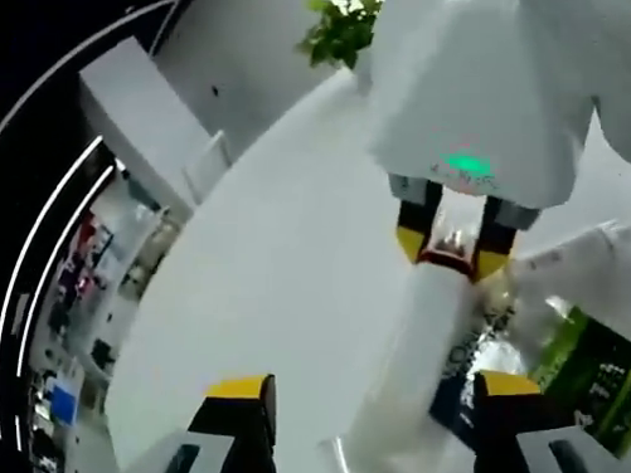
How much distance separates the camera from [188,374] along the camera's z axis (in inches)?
12.75

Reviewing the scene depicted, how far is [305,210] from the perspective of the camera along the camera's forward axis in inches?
15.76

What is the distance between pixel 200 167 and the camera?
101.5cm

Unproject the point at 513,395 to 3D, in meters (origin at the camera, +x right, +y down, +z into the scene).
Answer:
(0.068, 0.056, 0.062)

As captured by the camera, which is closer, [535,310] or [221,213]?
[535,310]

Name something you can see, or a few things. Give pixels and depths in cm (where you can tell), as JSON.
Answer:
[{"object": "bottle", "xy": [408, 355], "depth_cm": 13.6}, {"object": "green plant", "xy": [345, 28]}]

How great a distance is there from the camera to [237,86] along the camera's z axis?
2.378 metres

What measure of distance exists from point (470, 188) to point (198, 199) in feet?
3.575

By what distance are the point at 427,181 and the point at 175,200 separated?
8.576ft

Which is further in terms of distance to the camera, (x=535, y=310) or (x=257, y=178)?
(x=257, y=178)

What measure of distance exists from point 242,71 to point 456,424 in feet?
9.457

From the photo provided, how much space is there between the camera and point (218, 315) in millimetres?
364

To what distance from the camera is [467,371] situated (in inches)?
5.24

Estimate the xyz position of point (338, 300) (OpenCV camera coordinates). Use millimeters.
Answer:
(21, 60, 248)

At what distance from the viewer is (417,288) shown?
15.7 cm

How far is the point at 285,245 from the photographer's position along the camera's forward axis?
1.205ft

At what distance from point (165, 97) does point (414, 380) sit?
281.0 centimetres

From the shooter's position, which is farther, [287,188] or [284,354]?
[287,188]
